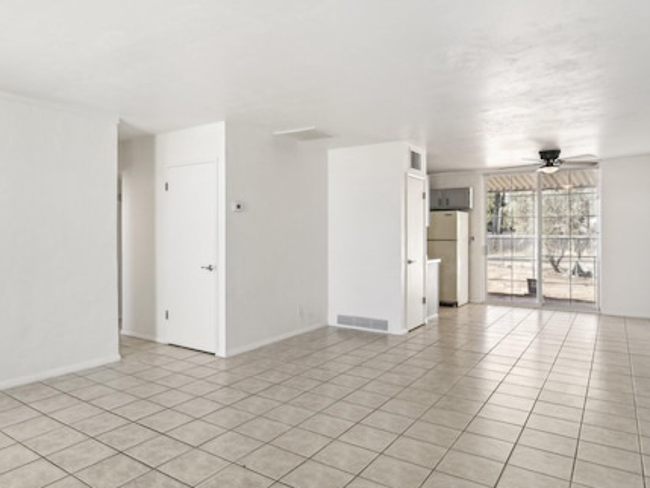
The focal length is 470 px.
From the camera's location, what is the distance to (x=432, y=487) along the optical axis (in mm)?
2669

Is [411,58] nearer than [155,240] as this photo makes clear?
Yes

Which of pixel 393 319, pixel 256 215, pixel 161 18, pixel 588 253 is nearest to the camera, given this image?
pixel 161 18

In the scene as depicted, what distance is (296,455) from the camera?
294cm

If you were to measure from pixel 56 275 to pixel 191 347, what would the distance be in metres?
1.75

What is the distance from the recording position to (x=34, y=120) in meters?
3.91

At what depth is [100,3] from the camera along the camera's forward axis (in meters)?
2.24

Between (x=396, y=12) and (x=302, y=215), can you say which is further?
(x=302, y=215)

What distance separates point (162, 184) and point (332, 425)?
11.5 feet

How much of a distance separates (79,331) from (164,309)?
49.1 inches

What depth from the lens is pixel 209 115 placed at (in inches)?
183

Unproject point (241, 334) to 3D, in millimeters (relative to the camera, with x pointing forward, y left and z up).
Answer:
(5263, 944, -1001)

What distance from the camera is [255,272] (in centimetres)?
546

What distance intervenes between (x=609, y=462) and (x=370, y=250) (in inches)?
152

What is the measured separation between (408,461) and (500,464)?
0.53 meters

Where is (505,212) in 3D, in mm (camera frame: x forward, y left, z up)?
(9214, -3277, 591)

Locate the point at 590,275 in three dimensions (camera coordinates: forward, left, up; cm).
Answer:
(859, -440, -50)

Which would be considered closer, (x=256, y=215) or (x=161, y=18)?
(x=161, y=18)

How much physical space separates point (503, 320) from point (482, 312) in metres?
0.65

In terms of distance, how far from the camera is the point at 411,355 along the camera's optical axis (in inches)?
212

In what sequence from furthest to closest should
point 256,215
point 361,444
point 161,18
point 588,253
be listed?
point 588,253 > point 256,215 > point 361,444 > point 161,18

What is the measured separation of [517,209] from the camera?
359 inches

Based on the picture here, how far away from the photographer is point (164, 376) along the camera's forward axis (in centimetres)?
433
